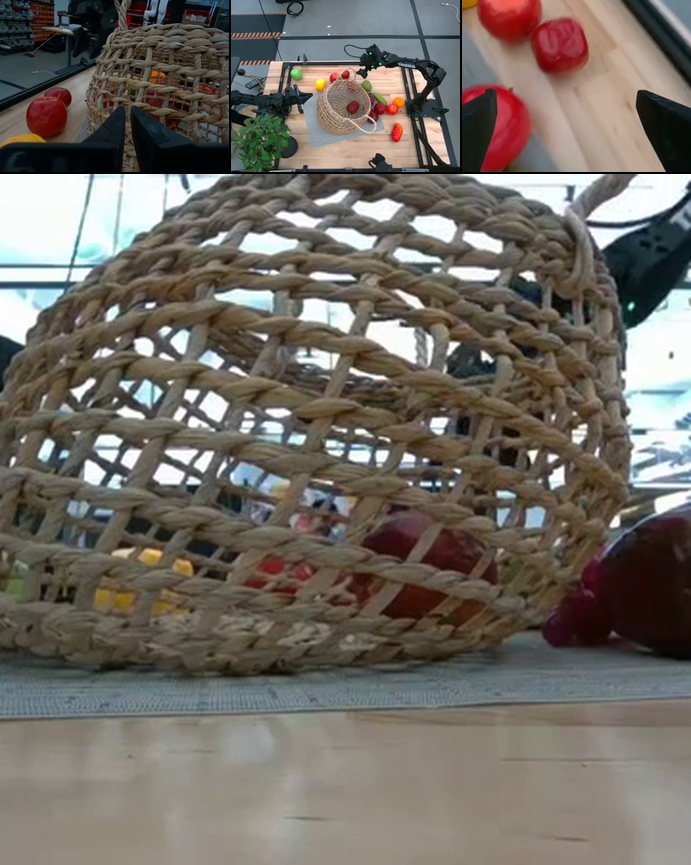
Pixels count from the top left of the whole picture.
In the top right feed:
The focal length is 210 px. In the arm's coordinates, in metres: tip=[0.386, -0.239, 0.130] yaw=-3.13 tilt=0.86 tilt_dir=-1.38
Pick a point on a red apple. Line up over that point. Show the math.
Red apple: at (509, 7)
Where the gripper would land: (584, 133)
Offset right in the image ≈ -0.069 m
Offset up in the image ≈ 0.123 m
Image right, in the arm's axes = (cos(yaw), sin(yaw)) = (cos(-3.13), sin(-3.13)) = (-1.000, -0.012)
Image up, in the arm's axes = (-sin(yaw), cos(yaw)) = (0.012, -1.000)
Move = offset right · image right + offset up · image up = -0.069 · (-1.000, -0.012) + 0.123 · (0.012, -1.000) = (0.070, -0.122) m
New position = tip + move = (0.386, -0.239) + (0.070, -0.122) = (0.456, -0.361) m
Length of the move = √(0.070² + (-0.122)²) = 0.141 m
Lined up already (within 0.02 m)? 0.141 ≥ 0.02, so no
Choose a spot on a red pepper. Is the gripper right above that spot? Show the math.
Red pepper: at (560, 44)
Where the gripper would land: (584, 133)
Offset right in the image ≈ -0.017 m
Offset up in the image ≈ 0.080 m
Image right, in the arm's axes = (cos(yaw), sin(yaw)) = (cos(-3.13), sin(-3.13)) = (-1.000, -0.012)
Image up, in the arm's axes = (-sin(yaw), cos(yaw)) = (0.012, -1.000)
Move = offset right · image right + offset up · image up = -0.017 · (-1.000, -0.012) + 0.080 · (0.012, -1.000) = (0.018, -0.080) m
New position = tip + move = (0.386, -0.239) + (0.018, -0.080) = (0.404, -0.319) m
Length of the move = √(0.018² + (-0.080)²) = 0.082 m
Lined up (within 0.02 m)? 0.082 ≥ 0.02, so no
